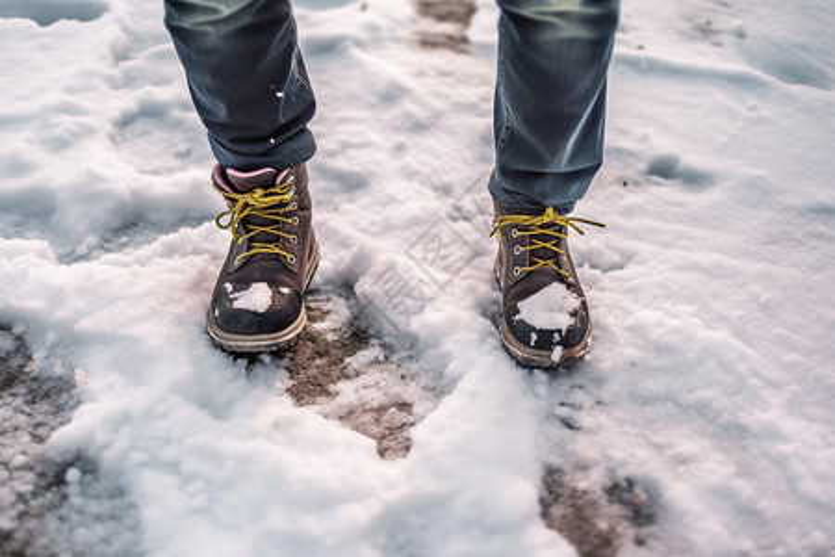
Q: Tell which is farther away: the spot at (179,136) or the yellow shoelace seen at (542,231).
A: the spot at (179,136)
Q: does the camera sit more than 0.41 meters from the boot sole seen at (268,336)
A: Yes.
